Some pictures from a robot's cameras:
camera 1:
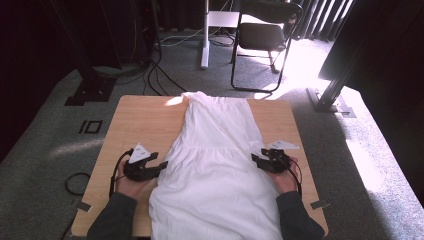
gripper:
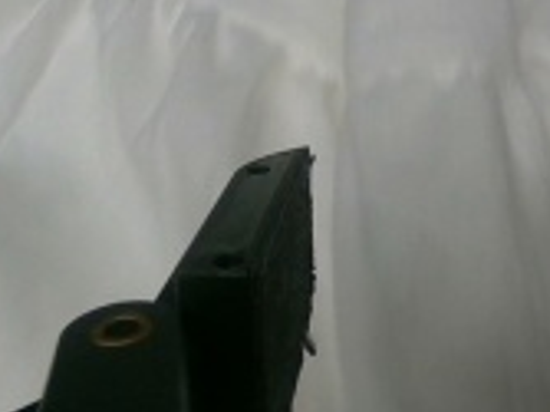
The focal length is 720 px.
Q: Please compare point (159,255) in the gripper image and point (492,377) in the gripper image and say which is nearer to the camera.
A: Point (492,377) in the gripper image
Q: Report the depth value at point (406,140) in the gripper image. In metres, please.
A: 0.178 m
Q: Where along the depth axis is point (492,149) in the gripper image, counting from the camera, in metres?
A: 0.171 m
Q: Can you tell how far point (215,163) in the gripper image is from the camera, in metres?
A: 0.194 m
